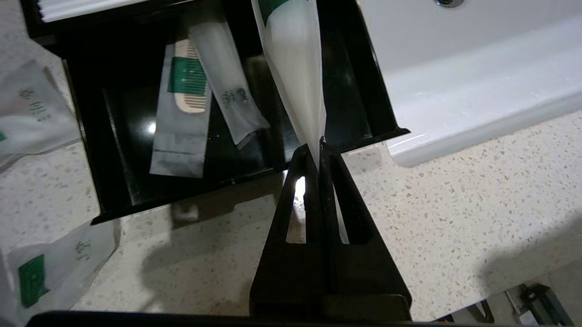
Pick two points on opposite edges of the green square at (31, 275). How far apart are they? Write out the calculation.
True size ≈ 2.8 cm
Endpoints: (29, 260), (35, 303)
Size in pixels = √((35 − 29)² + (303 − 260)²) = 43 px
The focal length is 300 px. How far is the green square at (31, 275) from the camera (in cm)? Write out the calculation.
Depth = focal length × true size ÷ size in pixels = 300 × 2.8 ÷ 43 = 19.5 cm
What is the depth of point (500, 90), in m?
0.406
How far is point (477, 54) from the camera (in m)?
0.418
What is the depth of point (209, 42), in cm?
22.1
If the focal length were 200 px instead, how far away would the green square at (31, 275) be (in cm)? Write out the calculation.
Depth = focal length × true size ÷ size in pixels = 200 × 2.8 ÷ 43 = 13.0 cm
